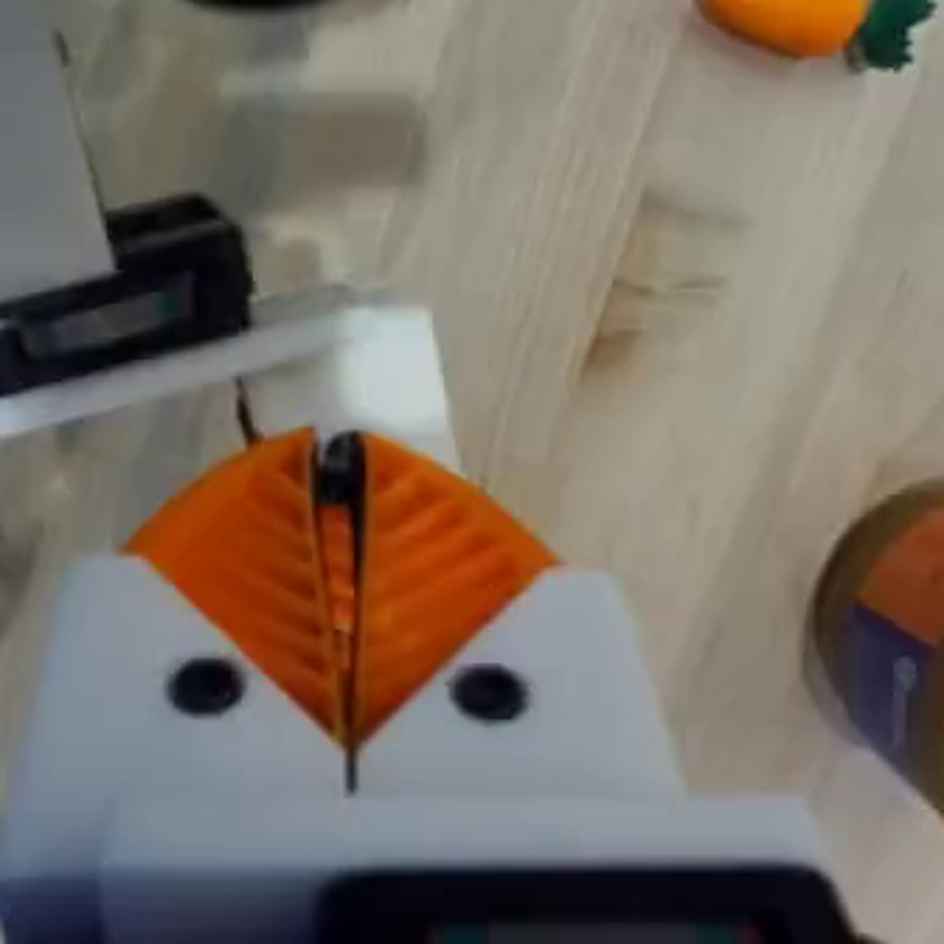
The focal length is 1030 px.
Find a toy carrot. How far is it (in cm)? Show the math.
Pixel: (799, 12)
Endpoints: (700, 2), (912, 27)
Span in pixels = √((912 − 700)² + (27 − 2)²) = 213 px
Real span ≈ 7.4 cm
Depth = focal length × real span ÷ span in pixels = 1030 × 7.4 ÷ 213 = 35.8 cm
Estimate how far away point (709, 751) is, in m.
0.466
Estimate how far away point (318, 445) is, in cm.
20.1
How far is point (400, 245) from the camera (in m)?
0.382
